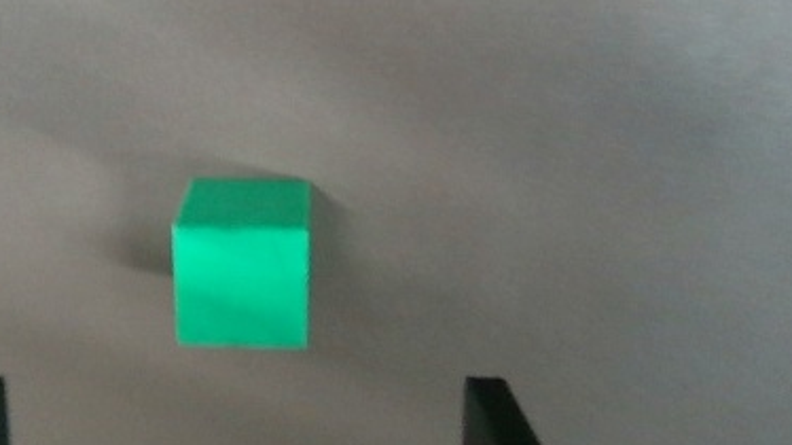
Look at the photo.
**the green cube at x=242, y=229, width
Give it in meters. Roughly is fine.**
~0.03 meters

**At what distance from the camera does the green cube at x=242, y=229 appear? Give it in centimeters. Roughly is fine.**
~20 centimeters

